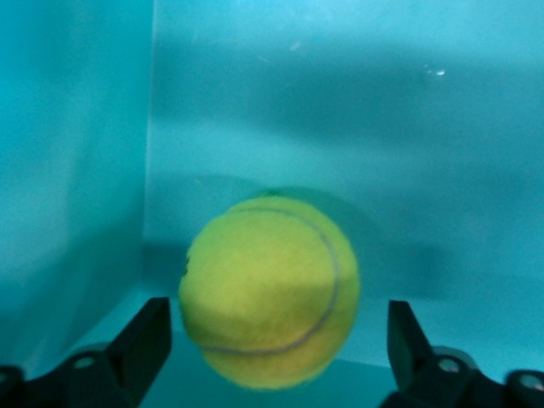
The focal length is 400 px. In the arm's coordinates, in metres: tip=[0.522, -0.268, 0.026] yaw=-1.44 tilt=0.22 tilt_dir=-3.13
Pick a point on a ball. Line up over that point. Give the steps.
Ball: pixel (270, 284)
Where the gripper would land: (282, 312)
Error right in the image ~ -0.002 m
Error up in the image ~ 0.024 m
Image right, in the arm's axes = (cos(yaw), sin(yaw)) = (cos(-1.44), sin(-1.44)) = (0.130, -0.991)
Image up, in the arm's axes = (-sin(yaw), cos(yaw)) = (0.991, 0.130)
Move = error right * image right + error up * image up = -0.002 * (0.130, -0.991) + 0.024 * (0.991, 0.130) = (0.024, 0.005) m
Target = tip + move = (0.522, -0.268) + (0.024, 0.005) = (0.546, -0.263) m
Length of the move = sqrt(0.024**2 + 0.005**2) = 0.025 m
Lined up before moving (within 0.02 m)? 0.025 >= 0.02, so no
